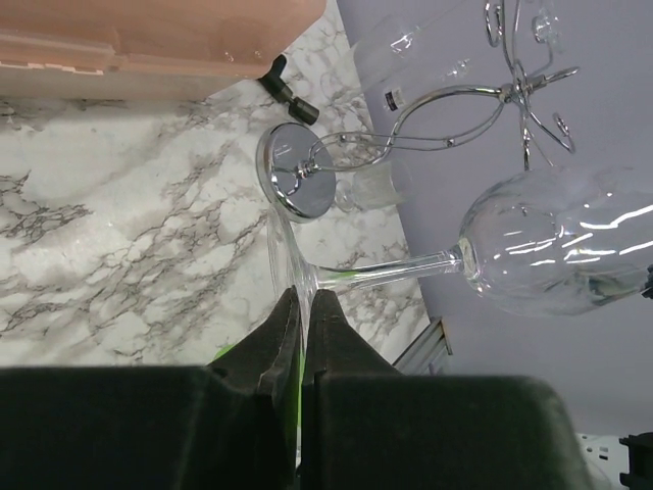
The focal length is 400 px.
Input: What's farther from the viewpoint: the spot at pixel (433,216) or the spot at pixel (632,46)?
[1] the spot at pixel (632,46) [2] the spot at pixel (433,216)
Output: [2]
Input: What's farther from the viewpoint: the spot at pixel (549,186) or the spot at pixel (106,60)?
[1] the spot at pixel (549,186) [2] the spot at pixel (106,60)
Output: [2]
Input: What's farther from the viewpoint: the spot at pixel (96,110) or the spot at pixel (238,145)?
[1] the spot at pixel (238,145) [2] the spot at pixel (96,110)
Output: [1]
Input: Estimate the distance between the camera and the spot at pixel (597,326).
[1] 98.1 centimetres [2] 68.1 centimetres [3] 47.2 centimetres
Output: [2]
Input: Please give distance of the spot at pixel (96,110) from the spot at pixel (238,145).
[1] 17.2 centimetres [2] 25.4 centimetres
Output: [1]
